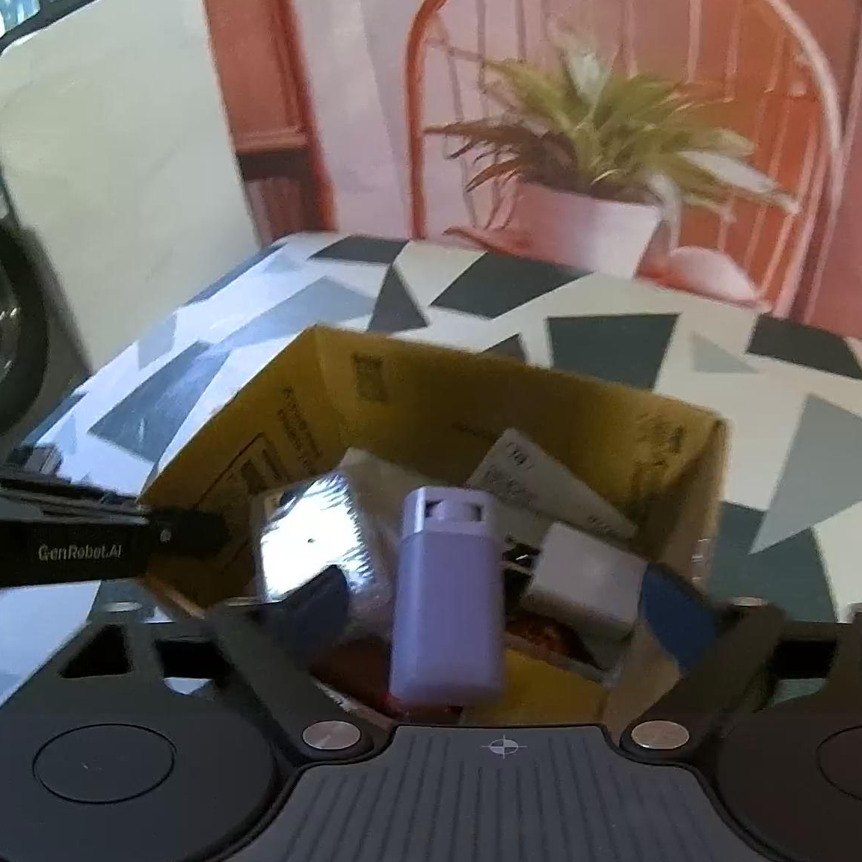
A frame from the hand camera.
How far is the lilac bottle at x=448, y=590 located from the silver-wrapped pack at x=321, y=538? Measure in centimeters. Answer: approx. 6.4 centimeters
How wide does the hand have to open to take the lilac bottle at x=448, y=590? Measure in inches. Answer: approx. 1.7 inches
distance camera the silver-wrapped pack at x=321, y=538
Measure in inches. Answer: approx. 9.1 inches
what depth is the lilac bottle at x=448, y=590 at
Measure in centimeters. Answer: approx. 20.5 centimeters
